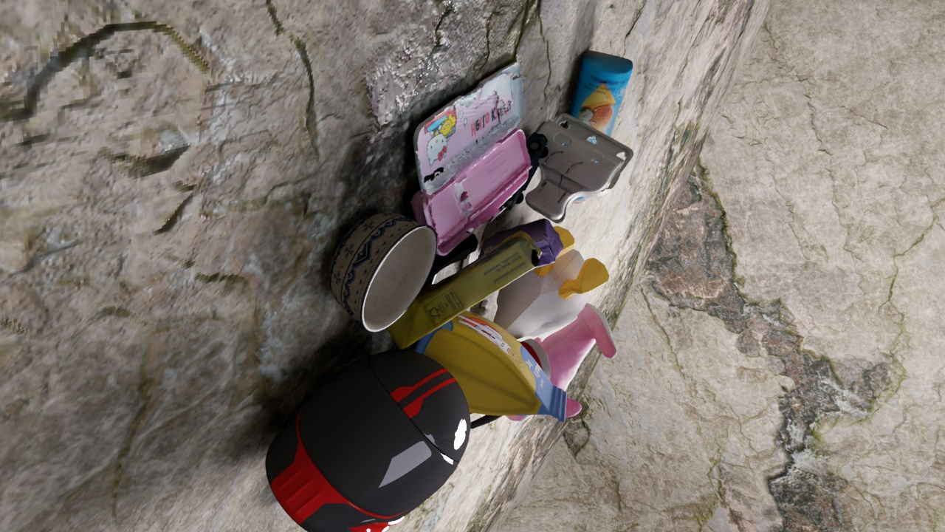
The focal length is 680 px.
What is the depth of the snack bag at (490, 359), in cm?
90.5
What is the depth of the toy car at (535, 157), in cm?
90.3
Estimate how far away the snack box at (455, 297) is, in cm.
76.3
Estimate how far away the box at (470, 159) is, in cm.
73.7
